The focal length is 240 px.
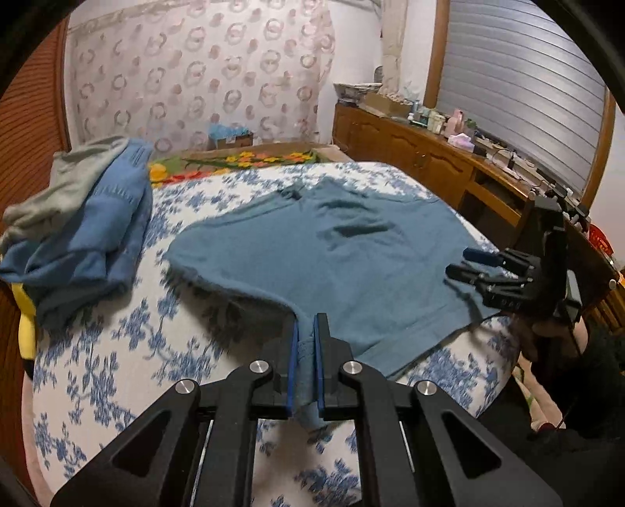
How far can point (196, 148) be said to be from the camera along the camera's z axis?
1.75 meters

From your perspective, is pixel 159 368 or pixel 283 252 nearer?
pixel 159 368

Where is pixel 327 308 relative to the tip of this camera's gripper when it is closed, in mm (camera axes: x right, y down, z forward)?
(19, 6, 81)

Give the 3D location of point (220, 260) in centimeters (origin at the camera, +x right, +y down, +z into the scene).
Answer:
(-8.9, -0.2, 23.9)

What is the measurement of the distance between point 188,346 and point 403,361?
17.8 cm

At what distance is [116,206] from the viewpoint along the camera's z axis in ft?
0.60

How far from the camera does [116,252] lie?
0.19 m

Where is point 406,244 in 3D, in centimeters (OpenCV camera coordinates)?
(13.0, -2.3, 29.7)

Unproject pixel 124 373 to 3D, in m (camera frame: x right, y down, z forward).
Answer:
(-0.153, 0.094, 0.144)

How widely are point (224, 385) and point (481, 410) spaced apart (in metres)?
0.22

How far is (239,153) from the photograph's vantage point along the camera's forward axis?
125.1 centimetres

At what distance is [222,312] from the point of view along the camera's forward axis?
20.5cm

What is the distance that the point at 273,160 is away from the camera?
1.21 m

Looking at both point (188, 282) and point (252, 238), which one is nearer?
point (188, 282)

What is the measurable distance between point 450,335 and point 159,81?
222.4 cm

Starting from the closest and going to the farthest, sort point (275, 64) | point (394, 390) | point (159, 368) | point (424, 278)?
point (394, 390) → point (159, 368) → point (424, 278) → point (275, 64)

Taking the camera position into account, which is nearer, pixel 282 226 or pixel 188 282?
pixel 188 282

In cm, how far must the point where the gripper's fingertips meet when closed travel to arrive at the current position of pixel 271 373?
5.8

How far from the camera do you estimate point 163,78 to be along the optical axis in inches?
48.09

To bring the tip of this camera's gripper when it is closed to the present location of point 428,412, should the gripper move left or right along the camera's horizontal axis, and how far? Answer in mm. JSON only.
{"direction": "right", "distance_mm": 35}

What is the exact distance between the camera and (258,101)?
169.1cm

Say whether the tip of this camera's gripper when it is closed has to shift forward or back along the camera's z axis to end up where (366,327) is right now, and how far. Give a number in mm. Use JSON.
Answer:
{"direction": "forward", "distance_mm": 71}

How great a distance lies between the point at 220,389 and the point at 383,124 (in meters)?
1.94

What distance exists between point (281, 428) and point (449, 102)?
2194 mm

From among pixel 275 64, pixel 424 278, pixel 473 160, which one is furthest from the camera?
pixel 275 64

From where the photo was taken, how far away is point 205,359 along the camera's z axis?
171mm

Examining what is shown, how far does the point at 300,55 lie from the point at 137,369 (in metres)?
2.30
